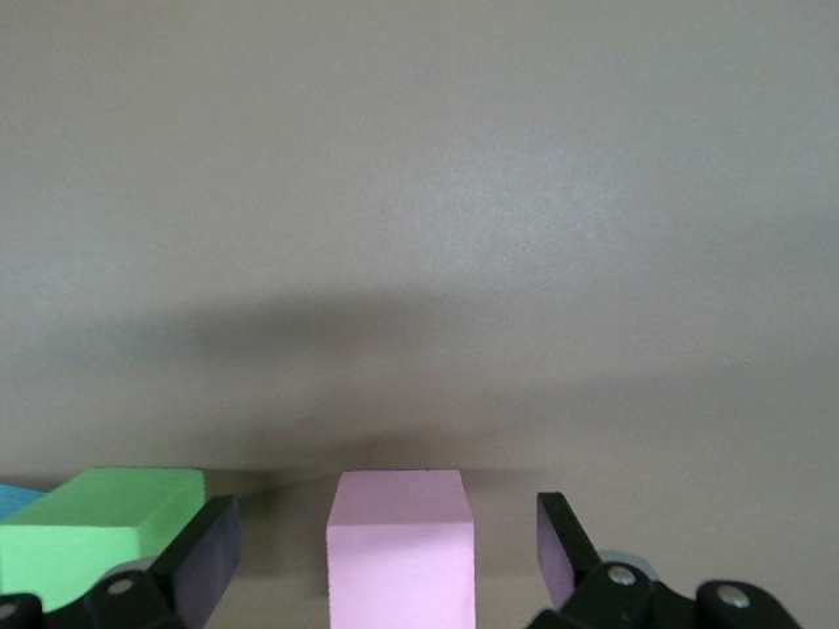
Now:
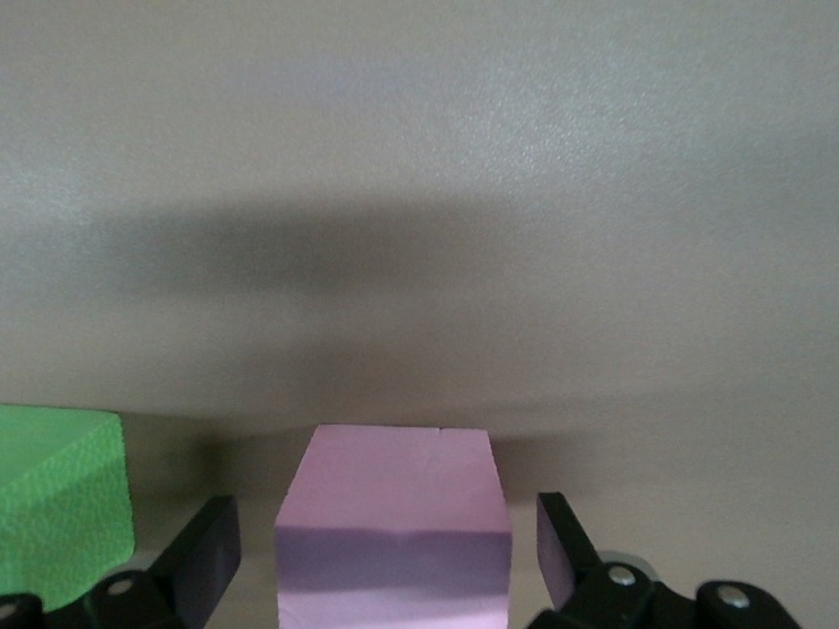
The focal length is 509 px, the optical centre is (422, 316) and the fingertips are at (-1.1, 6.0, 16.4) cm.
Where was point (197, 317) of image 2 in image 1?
[241, 389]
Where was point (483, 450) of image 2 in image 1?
[456, 482]
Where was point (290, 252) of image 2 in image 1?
[305, 333]
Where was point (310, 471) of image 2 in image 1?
[341, 499]
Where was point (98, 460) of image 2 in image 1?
[194, 506]
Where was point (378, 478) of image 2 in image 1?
[389, 502]
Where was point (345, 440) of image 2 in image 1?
[362, 480]
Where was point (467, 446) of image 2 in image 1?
[445, 480]
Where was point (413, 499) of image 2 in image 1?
[413, 512]
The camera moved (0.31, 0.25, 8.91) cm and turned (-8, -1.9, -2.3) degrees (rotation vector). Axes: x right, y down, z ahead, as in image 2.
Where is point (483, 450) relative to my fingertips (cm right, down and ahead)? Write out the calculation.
Match in image 1: (456, 482)
Lens distortion: small
Corrected for the turn = (456, 482) rotated by (8, 1.9, 2.3) degrees = (466, 408)
Parallax in y = 408 − 450 = -42 px
Pixels from centre = 408 − 316 = 92 px
Depth = (focal length × move down − pixels from centre × move ahead) / parallax = (509 × 0.25 − 92 × 8.91) / (-42) = (127.25 − 819.72) / (-42) = -692.47 / (-42) = 16.5 cm
Right of the camera = (x − centre x) × depth / focal length = (483 − 422) × 16.5 / 509 = 2.0 cm
Down from the camera = (y − centre y) × depth / focal length = (450 − 316) × 16.5 / 509 = 4.3 cm
Offset = (right, down, depth) − fingertips = (2.0, 4.3, 16.5) − (-1.1, 6.0, 16.4) = (3.1, -1.7, 0.1) cm
If I closed now, would that point be between the fingertips? maybe
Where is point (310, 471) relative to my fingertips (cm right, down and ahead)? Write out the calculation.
Match in image 1: (341, 499)
Lens distortion: small
Corrected for the turn = (341, 499) rotated by (8, 1.9, 2.3) degrees = (355, 419)
Parallax in y = 419 − 471 = -52 px
Pixels from centre = 419 − 316 = 103 px
Depth = (focal length × move down − pixels from centre × move ahead) / parallax = (509 × 0.25 − 103 × 8.91) / (-52) = (127.25 − 917.73) / (-52) = -790.48 / (-52) = 15.2 cm
Right of the camera = (x − centre x) × depth / focal length = (310 − 422) × 15.2 / 509 = -3.3 cm
Down from the camera = (y − centre y) × depth / focal length = (471 − 316) × 15.2 / 509 = 4.6 cm
Offset = (right, down, depth) − fingertips = (-3.3, 4.6, 15.2) − (-1.1, 6.0, 16.4) = (-2.2, -1.4, -1.2) cm
If I closed now, would that point be between the fingertips? maybe
